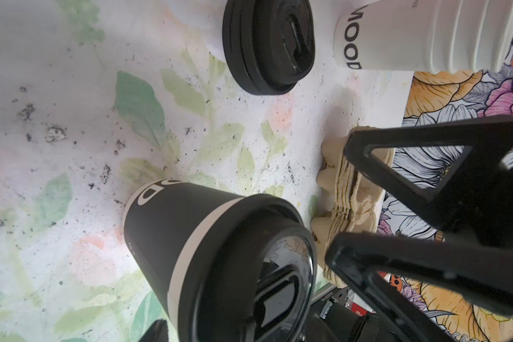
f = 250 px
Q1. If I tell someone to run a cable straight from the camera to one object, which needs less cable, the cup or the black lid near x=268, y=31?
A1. The cup

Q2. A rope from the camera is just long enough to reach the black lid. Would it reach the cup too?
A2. Yes

